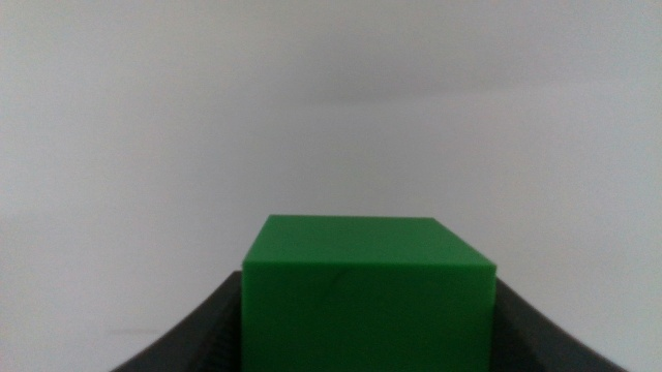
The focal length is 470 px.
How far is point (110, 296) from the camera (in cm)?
25.1
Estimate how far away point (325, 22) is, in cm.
26.8
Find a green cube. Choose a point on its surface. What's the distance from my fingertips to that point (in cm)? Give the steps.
Where the fingertips would meet: pixel (357, 309), depth ≈ 11.9 cm
Green cube: pixel (368, 287), depth ≈ 9.7 cm
Ahead = object depth - fingertip depth = 9.7 - 11.9 = -2.2 cm
Right of the fingertips ≈ 0.1 cm
Down from the fingertips ≈ -1.0 cm
Distance = √(ahead² + right² + down²) = √((-2.2)² + 0.1² + (-1.0)²) = 2.4 cm
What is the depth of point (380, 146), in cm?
26.8
